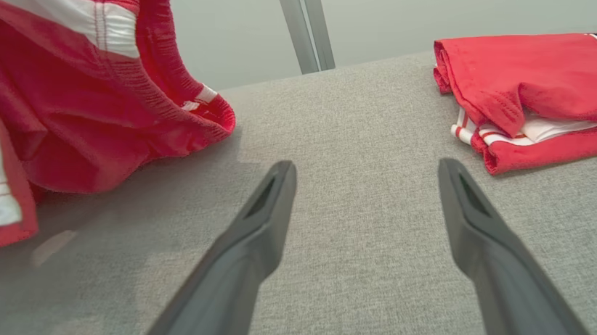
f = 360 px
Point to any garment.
(57,62)
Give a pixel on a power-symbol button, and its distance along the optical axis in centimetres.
no power-symbol button visible
